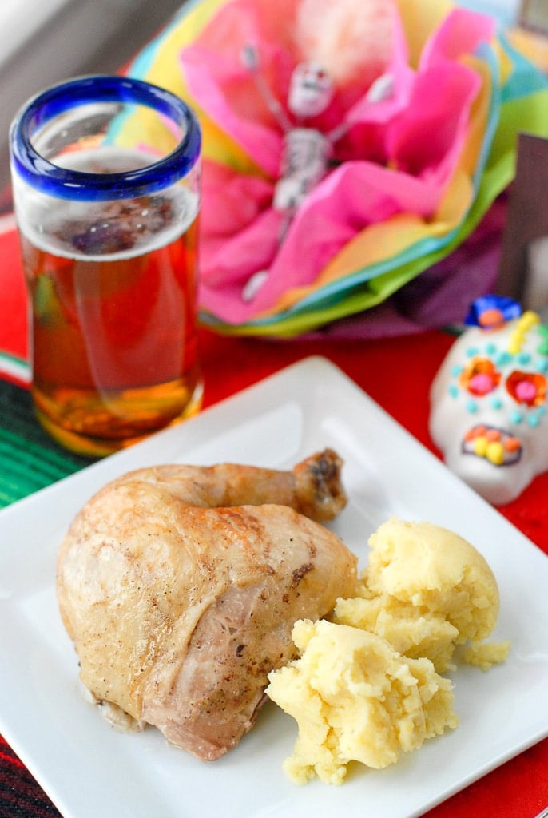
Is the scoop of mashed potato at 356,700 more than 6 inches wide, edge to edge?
no
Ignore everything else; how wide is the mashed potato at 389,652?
about 2.8 inches
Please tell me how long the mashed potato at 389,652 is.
about 4.5 inches
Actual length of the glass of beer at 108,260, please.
about 6.7 inches
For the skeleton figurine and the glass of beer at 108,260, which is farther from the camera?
the skeleton figurine
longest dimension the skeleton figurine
about 5.0 inches
